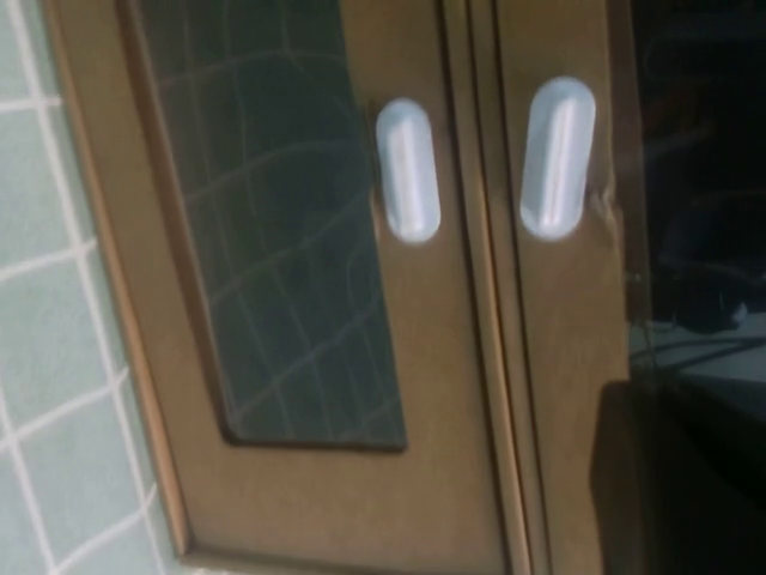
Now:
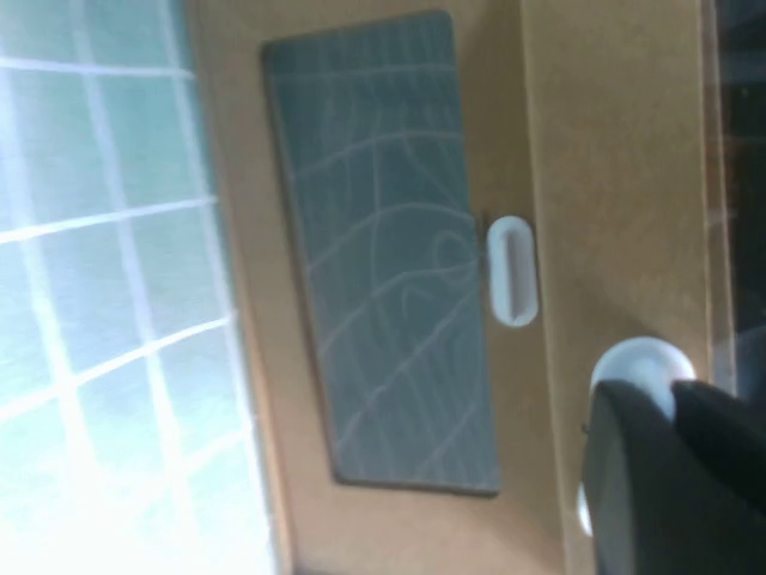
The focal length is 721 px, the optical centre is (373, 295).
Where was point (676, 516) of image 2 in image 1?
on the gripper
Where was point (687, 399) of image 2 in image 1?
on the gripper
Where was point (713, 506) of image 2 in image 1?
on the gripper
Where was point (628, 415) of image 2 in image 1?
on the gripper
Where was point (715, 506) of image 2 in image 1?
on the gripper
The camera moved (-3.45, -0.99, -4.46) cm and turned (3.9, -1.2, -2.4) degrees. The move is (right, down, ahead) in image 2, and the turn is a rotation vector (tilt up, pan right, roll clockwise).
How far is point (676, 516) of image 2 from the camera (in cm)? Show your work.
In image 1: it moves with the camera, so can't triangulate
Depth by eye: about 7.0 cm
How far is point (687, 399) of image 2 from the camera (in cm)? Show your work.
In image 1: it moves with the camera, so can't triangulate
Depth by eye: about 10.5 cm
